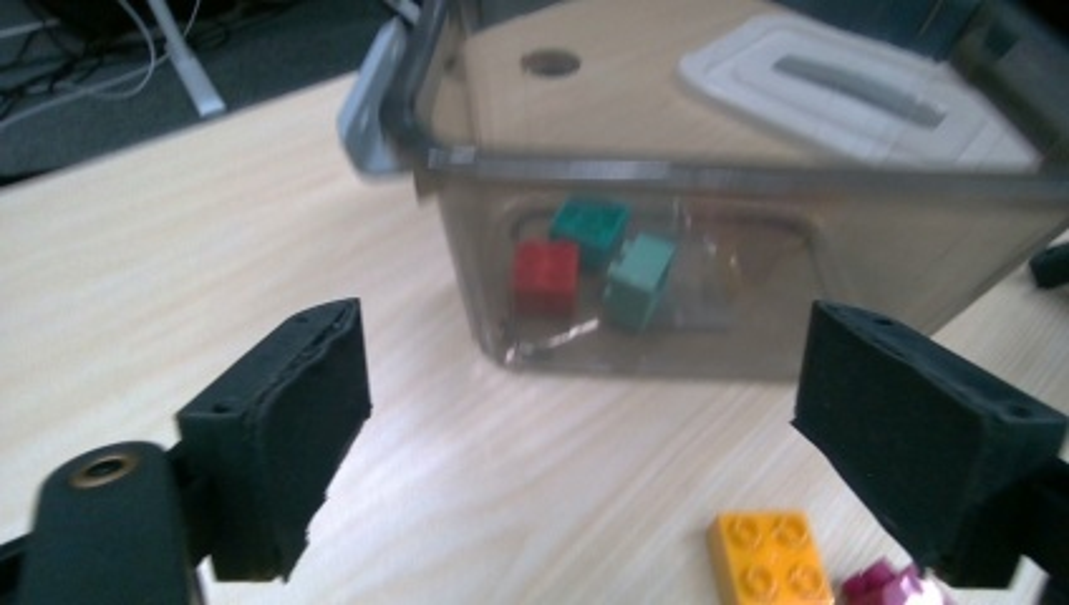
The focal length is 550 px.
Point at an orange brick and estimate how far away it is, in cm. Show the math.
Location: (762, 548)
Opposite edges: (712, 558), (818, 558)
Size in the image = 818 - 712 = 106 px
True size ≈ 3.5 cm
Depth = focal length · true size / size in the image = 550 · 3.5 / 106 = 18.2 cm
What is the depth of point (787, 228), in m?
0.167
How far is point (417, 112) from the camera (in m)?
0.165
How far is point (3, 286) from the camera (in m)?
0.288
